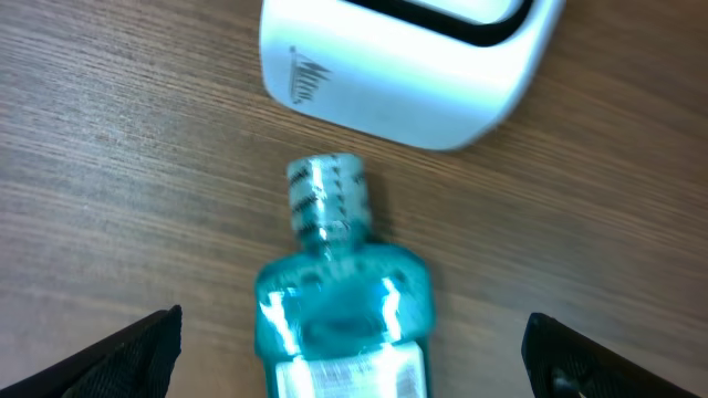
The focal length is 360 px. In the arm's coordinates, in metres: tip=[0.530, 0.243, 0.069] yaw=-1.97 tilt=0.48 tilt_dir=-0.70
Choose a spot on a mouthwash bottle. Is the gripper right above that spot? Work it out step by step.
Mouthwash bottle: pixel (345, 310)
Where the gripper would land: (334, 293)
Offset right in the image ≈ 0.005 m
Offset up in the image ≈ -0.006 m
Image right, in the arm's axes = (cos(yaw), sin(yaw)) = (cos(-1.97), sin(-1.97)) = (-0.389, -0.921)
Image up, in the arm's axes = (-sin(yaw), cos(yaw)) = (0.921, -0.389)
Move = offset right × image right + offset up × image up = 0.005 × (-0.389, -0.921) + (-0.006) × (0.921, -0.389) = (-0.007, -0.002) m
New position = tip + move = (0.530, 0.243) + (-0.007, -0.002) = (0.523, 0.241) m
Length of the move = √((-0.007)² + (-0.002)²) = 0.007 m
Lined up (within 0.02 m)? 0.007 < 0.02, so yes
